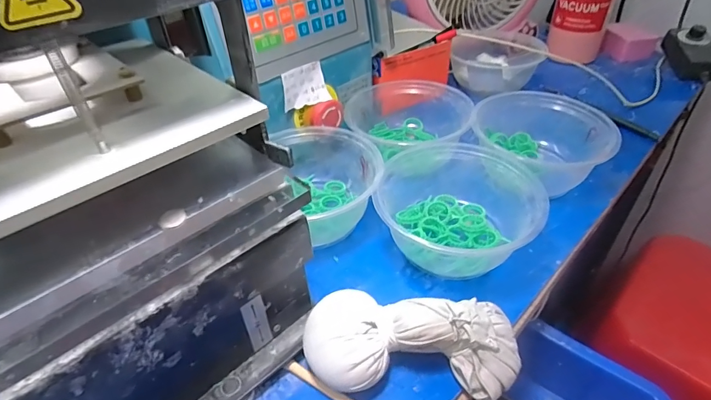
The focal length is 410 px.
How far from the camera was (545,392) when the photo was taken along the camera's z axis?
1.286ft

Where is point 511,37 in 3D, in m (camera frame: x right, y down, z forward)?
(0.239, -0.248, 0.626)

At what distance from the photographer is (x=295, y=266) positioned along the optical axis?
0.262 metres

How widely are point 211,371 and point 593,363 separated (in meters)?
0.305

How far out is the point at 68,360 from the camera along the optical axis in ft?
0.595

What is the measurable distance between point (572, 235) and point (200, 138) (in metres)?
0.327

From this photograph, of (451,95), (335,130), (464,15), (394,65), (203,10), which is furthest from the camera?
(464,15)

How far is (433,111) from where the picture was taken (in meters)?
0.491

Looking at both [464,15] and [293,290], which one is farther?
[464,15]

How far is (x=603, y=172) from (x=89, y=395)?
1.517 ft

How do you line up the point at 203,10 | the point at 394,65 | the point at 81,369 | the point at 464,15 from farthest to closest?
the point at 464,15, the point at 394,65, the point at 203,10, the point at 81,369

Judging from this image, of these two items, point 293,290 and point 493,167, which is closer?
point 293,290

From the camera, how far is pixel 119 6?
143 millimetres

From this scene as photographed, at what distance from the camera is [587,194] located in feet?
1.345

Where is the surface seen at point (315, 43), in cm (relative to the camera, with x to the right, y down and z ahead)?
(-3.8, -15.2, 40.4)

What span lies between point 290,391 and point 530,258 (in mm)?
222

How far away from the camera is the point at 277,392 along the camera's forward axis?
27.8 centimetres

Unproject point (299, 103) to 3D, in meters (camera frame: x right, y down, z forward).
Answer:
(-0.055, -0.096, 0.413)

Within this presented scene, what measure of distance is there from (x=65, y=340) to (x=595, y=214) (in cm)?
41.1

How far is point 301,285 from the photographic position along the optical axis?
0.285m

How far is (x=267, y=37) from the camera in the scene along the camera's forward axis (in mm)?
368

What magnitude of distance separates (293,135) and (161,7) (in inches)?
10.60

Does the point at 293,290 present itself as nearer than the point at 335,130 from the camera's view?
Yes
